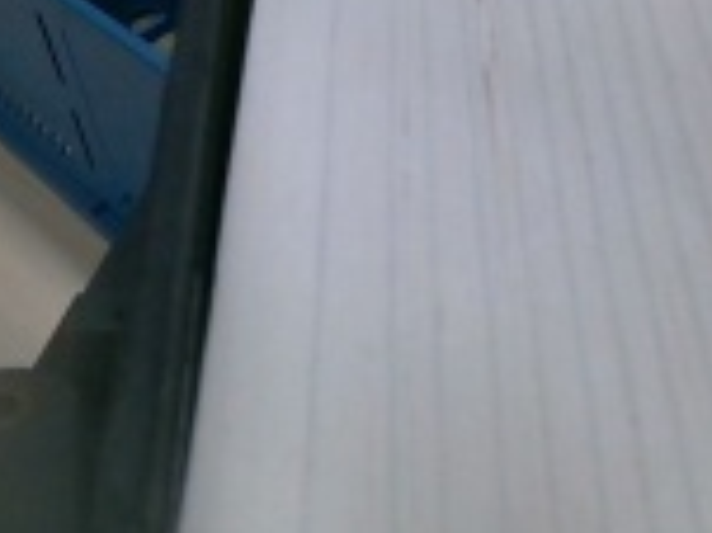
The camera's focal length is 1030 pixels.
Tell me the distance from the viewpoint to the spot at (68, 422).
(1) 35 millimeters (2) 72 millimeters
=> (2)
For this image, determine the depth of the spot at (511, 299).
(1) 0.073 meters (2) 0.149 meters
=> (1)
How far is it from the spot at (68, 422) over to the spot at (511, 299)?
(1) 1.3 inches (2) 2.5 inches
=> (1)
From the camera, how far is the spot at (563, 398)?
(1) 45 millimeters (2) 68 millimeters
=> (2)
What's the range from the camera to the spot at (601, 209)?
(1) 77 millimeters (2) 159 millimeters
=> (1)
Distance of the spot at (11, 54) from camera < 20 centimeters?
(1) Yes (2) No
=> (2)
